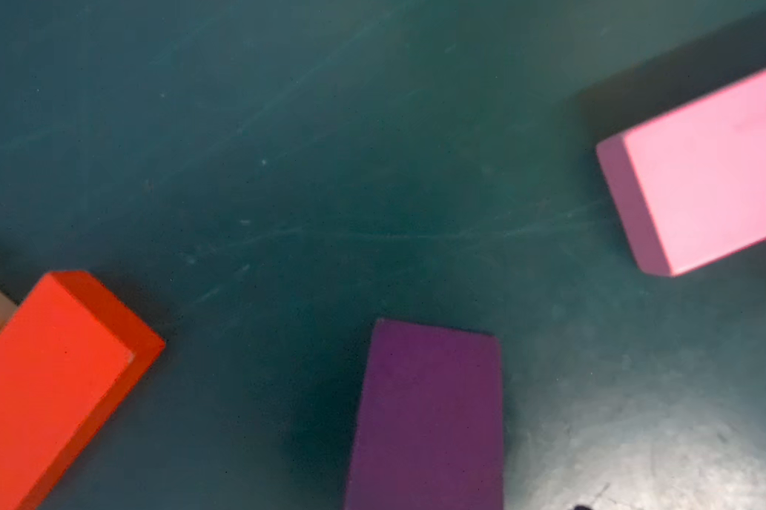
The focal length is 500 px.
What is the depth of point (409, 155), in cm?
11.1
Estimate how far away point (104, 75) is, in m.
0.11
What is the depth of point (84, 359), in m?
0.10
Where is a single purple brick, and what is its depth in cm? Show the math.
Location: (426, 451)
Endpoints: (351, 448), (503, 471)
Span in the image = √((503 − 351)² + (471 − 448)²) = 154 px
Real span ≈ 2.9 cm
Distance from the camera = focal length × real span / span in the image = 500 × 2.9 / 154 = 9.4 cm
